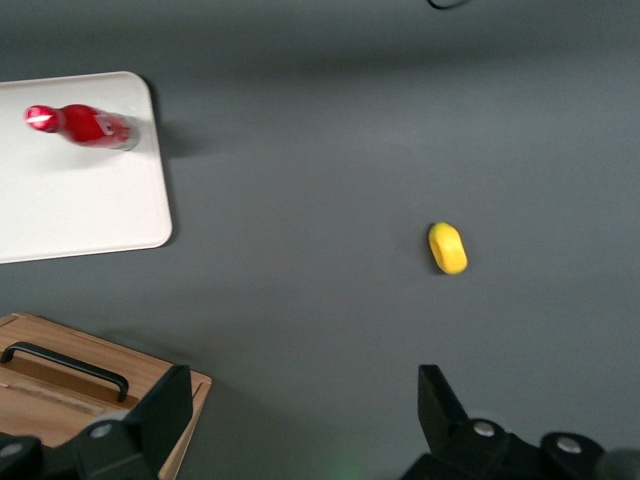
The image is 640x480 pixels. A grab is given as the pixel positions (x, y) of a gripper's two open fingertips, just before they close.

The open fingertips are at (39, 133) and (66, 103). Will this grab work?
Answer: Yes

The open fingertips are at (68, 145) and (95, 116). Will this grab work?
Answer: No

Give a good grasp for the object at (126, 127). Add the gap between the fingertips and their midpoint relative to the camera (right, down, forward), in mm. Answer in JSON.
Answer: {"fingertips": [[64, 145], [67, 101]], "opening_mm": 50, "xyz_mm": [-297, -135, 438]}

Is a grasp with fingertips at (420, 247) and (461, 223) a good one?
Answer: Yes

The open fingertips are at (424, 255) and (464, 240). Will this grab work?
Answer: Yes

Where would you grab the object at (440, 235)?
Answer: [[437, 271], [453, 222]]

